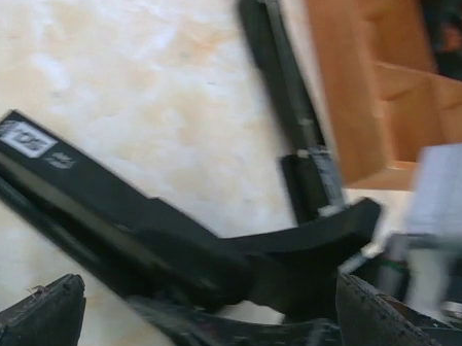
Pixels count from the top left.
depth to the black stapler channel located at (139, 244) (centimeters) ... 20.1
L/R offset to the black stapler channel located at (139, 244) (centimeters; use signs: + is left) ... 3.1
